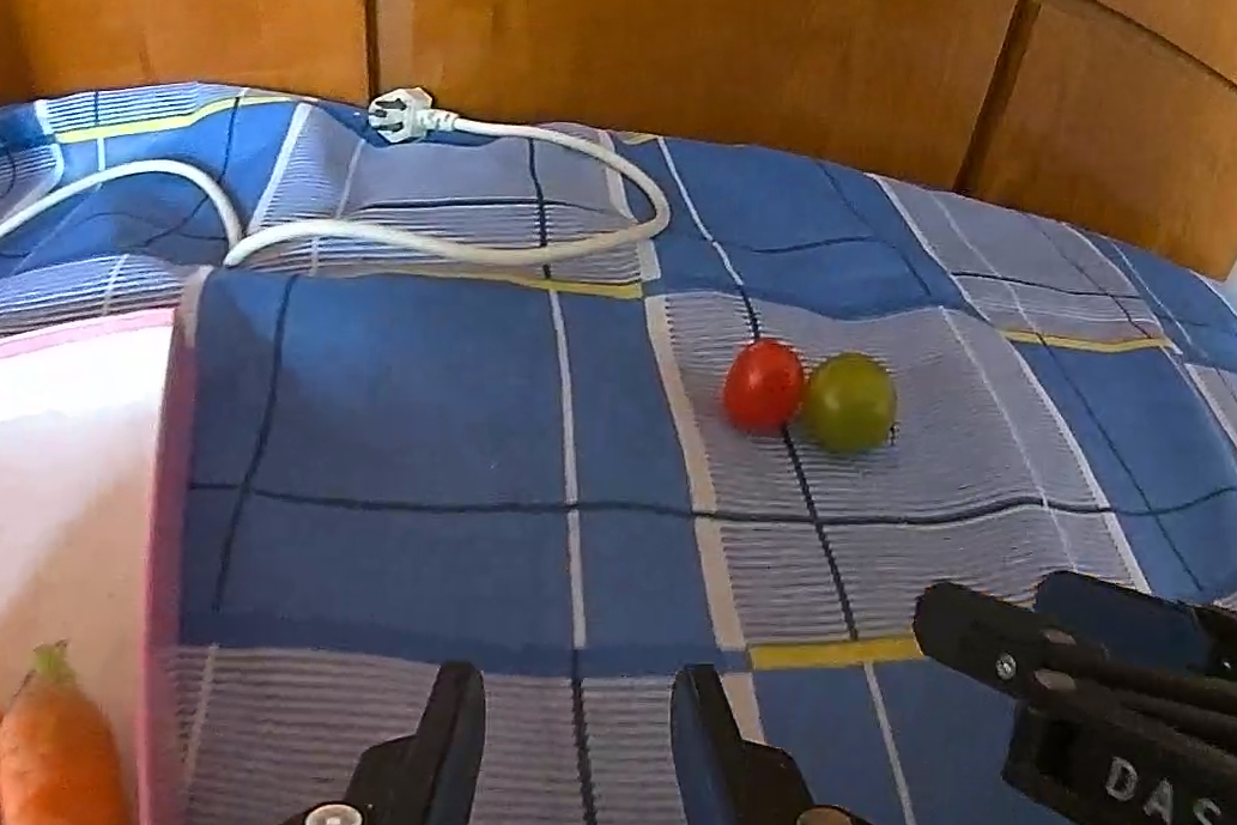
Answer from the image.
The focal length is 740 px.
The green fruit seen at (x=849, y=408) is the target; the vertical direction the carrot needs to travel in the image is up.
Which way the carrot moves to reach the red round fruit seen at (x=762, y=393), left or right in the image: right.
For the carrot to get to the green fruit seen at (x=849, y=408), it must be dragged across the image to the right.
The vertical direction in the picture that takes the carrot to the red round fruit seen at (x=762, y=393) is up.
